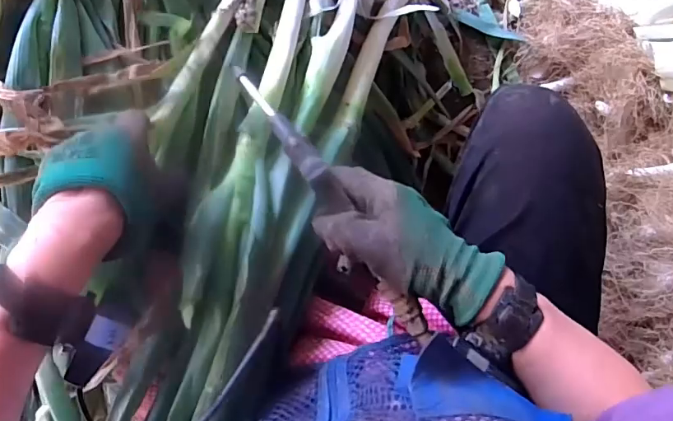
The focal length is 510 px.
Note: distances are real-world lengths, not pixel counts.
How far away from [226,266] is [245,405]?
0.400 feet

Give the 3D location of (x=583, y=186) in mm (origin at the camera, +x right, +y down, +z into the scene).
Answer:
(230, -31, 432)

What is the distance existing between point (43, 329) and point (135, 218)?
19.1 cm

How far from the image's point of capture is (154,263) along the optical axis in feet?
1.458

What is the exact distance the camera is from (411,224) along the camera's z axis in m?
0.373

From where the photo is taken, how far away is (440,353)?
31.2 centimetres

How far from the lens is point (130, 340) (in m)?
0.400

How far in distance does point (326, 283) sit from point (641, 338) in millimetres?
508

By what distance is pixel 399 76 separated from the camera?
0.873 m

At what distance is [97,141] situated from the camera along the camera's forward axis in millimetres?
325

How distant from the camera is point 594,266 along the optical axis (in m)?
0.453

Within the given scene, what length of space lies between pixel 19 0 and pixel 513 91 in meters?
0.508

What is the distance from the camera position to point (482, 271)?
36.0 centimetres

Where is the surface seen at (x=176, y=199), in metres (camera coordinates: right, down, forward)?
(-0.151, -0.012, 0.465)

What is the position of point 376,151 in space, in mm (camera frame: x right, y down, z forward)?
(52, -77, 650)

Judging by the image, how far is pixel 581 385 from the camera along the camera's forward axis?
33.1 cm

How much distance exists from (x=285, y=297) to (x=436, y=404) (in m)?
0.217
